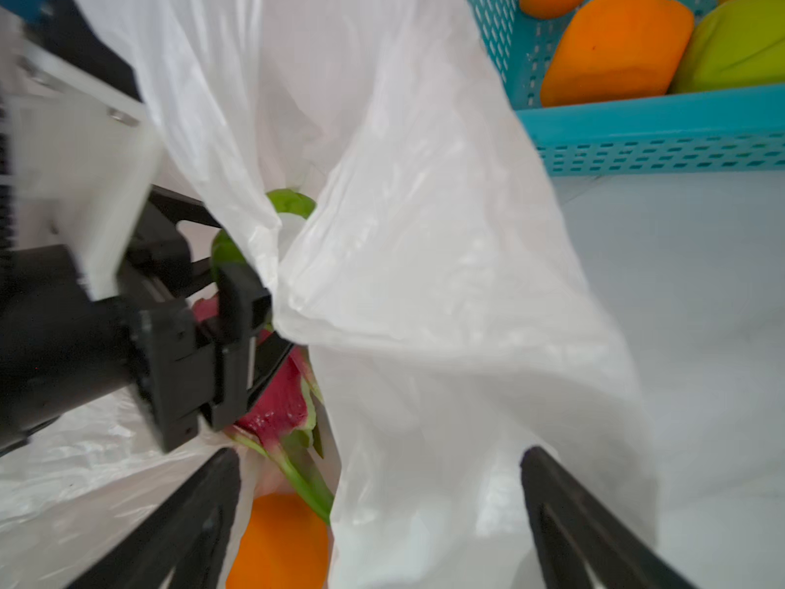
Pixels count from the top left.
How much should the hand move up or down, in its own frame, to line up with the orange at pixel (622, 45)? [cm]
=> The gripper's vertical error to the orange at pixel (622, 45), expressed in its own frame, is 11.3 cm up.
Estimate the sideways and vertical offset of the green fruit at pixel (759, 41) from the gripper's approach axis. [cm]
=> The alignment correction needed for the green fruit at pixel (759, 41) in the gripper frame is 18.0 cm to the right and 11.0 cm up.
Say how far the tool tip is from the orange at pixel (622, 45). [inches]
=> The gap from the gripper tips to the orange at pixel (622, 45) is around 9.1 in.
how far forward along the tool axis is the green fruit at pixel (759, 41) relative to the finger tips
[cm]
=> The remaining forward travel before the fingers are even with the green fruit at pixel (759, 41) is 11.8 cm.
